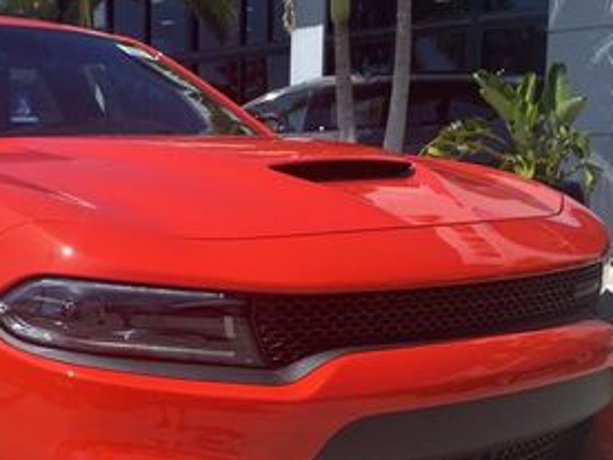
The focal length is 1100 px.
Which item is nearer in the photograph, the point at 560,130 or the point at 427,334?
the point at 427,334

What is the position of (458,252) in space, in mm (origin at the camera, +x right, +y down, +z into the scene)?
(322, 50, 2432)

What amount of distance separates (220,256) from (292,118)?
10.6 meters

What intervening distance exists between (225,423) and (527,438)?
0.76 meters

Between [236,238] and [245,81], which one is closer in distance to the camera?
[236,238]

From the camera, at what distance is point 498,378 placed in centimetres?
235

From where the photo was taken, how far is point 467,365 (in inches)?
90.5

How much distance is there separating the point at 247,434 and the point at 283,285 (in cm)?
30

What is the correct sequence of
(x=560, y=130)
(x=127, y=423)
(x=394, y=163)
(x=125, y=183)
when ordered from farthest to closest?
1. (x=560, y=130)
2. (x=394, y=163)
3. (x=125, y=183)
4. (x=127, y=423)

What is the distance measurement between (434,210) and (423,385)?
0.54 m

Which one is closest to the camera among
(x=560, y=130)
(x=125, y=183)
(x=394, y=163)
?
(x=125, y=183)

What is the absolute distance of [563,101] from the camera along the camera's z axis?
35.4 ft

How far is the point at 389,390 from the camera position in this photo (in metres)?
2.16

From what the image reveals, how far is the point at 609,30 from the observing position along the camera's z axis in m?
12.2

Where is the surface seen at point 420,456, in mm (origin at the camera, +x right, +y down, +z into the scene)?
(227, 454, 2220)

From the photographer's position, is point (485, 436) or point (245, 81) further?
point (245, 81)

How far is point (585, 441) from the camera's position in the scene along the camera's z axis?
2886 mm

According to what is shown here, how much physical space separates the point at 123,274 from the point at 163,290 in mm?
83

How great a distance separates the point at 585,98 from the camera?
38.0ft

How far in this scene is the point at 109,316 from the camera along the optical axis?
208 cm

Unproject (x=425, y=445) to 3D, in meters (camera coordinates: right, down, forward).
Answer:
(0.24, 0.43, 2.23)

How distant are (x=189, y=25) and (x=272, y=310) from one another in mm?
18908

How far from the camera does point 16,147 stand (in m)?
2.95
